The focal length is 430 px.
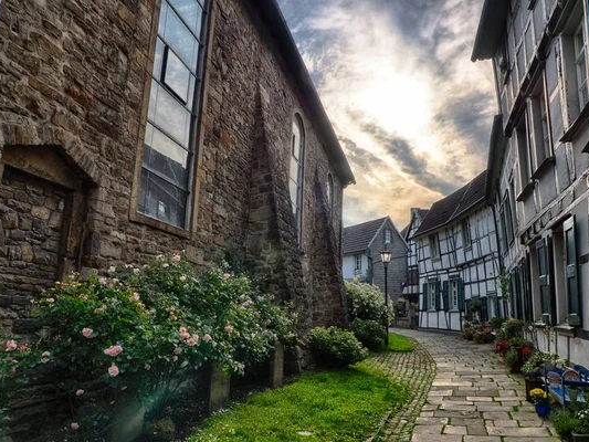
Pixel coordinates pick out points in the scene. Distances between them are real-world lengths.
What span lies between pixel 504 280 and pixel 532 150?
18.4 feet

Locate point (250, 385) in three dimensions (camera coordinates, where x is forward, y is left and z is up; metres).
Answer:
(6.63, 0.69, -2.55)

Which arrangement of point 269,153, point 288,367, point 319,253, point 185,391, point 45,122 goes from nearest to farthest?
point 45,122 < point 185,391 < point 288,367 < point 269,153 < point 319,253

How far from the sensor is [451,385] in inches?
292

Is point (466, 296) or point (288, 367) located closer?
point (288, 367)

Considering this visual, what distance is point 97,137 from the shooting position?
4.94 meters

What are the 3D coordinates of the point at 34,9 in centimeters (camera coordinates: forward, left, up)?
(418, 256, 209)

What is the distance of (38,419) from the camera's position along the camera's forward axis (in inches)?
157

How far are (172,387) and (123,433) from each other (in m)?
1.41

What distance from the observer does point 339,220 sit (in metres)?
17.8

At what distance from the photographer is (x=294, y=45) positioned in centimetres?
1059

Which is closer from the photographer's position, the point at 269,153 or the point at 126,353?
the point at 126,353

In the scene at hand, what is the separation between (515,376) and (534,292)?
5.35 feet

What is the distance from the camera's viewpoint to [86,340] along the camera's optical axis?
3.63 meters

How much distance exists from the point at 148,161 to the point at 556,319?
641cm

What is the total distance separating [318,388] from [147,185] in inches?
158

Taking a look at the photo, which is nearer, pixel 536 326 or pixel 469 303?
pixel 536 326

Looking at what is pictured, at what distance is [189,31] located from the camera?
7015mm

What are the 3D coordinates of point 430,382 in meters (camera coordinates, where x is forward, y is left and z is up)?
(7.74, -2.45, -2.93)

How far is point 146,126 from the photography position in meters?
5.86

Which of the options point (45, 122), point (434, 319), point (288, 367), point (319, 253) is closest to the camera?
point (45, 122)

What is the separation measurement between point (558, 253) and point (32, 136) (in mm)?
7082

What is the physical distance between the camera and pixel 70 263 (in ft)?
14.9
